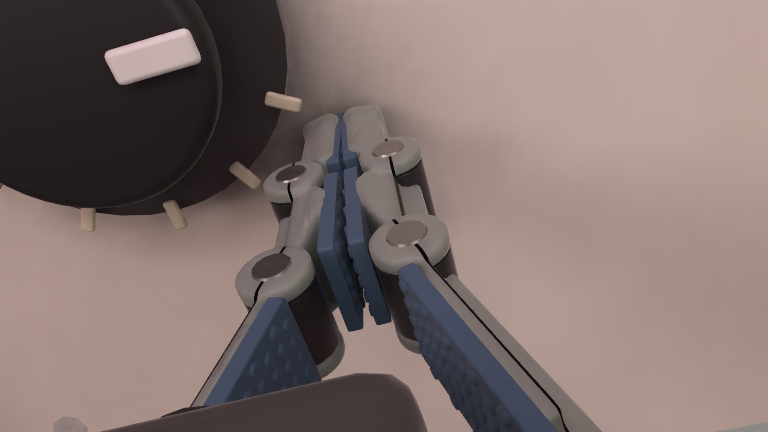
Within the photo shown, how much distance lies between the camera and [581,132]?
0.192 metres

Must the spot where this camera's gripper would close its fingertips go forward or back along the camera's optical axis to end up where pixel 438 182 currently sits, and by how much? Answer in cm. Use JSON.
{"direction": "forward", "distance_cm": 2.6}

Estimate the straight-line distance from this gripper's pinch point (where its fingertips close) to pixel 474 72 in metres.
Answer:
0.049

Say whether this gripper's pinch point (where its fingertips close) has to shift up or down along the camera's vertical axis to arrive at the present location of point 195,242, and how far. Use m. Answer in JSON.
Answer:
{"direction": "down", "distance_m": 0.023}

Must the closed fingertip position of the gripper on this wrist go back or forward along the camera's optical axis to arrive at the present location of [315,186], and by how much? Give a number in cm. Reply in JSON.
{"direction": "back", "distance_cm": 2.9}

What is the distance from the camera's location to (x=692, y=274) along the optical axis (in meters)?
0.227

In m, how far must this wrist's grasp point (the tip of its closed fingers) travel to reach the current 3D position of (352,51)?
0.036

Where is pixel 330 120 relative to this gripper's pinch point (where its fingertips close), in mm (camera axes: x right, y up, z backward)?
(-7, 15, -2)

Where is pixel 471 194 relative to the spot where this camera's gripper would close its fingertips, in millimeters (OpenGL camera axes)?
(40, -6, -30)

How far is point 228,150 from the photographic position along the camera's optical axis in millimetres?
169

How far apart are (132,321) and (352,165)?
12.3 centimetres

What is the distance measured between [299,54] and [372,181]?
58 mm

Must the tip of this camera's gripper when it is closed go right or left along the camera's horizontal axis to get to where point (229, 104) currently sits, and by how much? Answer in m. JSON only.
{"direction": "left", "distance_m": 0.034}

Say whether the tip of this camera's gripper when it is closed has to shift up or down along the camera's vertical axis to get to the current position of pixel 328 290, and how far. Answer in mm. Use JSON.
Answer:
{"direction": "down", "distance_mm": 31}

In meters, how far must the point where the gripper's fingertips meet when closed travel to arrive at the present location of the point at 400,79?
0.033

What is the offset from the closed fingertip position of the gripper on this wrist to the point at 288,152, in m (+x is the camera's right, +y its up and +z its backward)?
(-0.022, 0.007, -0.017)

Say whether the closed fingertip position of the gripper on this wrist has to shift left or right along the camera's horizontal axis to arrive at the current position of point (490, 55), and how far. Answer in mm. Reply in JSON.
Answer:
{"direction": "right", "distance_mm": 42}

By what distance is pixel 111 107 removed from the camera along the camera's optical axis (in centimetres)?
13.6

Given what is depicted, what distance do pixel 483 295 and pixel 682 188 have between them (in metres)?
0.081

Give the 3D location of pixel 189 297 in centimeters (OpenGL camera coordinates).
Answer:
(-7.3, -3.0, -21.6)
